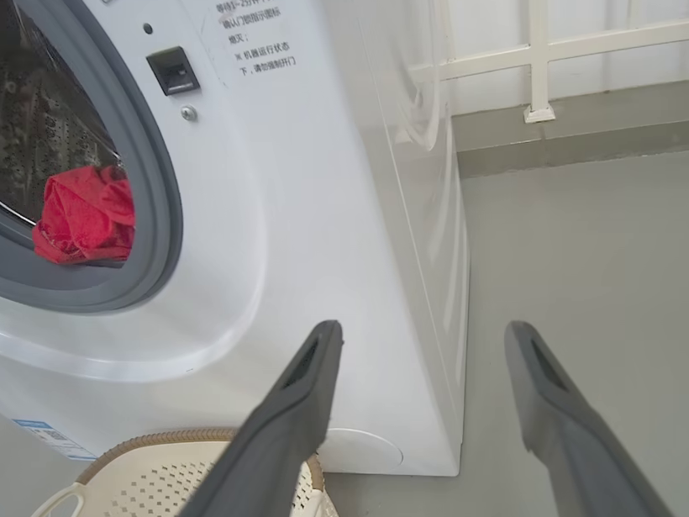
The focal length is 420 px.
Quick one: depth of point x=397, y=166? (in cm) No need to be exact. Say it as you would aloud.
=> twenty-six centimetres
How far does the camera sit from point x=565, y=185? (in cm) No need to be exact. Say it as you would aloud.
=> eighty centimetres
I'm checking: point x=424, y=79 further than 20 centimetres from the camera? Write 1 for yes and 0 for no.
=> 1
